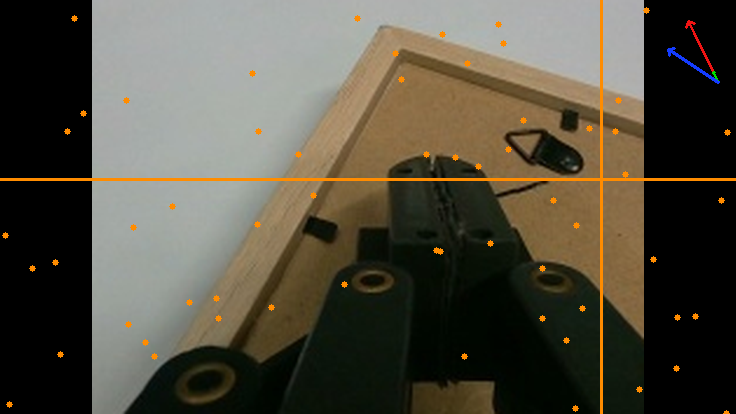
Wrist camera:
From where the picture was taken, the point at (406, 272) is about 78 mm away.
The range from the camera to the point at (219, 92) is 171 mm.
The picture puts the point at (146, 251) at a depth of 138 mm.
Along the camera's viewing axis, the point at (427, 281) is 78 mm out.
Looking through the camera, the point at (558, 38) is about 194 mm away.
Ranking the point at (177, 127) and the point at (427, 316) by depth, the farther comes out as the point at (177, 127).
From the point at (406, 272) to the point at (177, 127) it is 113 mm.
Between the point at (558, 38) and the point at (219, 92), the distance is 130 mm.
